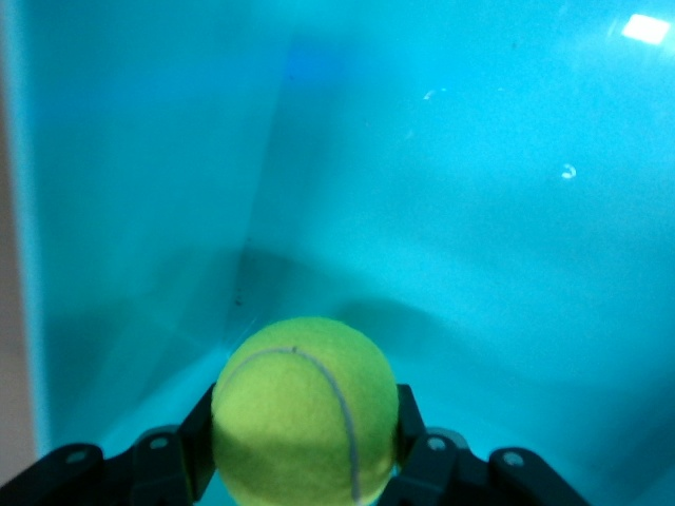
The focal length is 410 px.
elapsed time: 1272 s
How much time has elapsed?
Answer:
1272 s
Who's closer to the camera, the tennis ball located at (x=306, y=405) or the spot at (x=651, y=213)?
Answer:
the tennis ball located at (x=306, y=405)
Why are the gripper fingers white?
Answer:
The gripper fingers are actually black.
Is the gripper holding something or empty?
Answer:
Holding something
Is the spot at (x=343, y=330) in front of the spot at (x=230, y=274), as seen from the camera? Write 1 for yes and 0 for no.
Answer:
1
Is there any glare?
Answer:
Yes, there is a bright white reflection at the upper right.
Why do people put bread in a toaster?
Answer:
They do it to make the bread warm, brown and crisp.
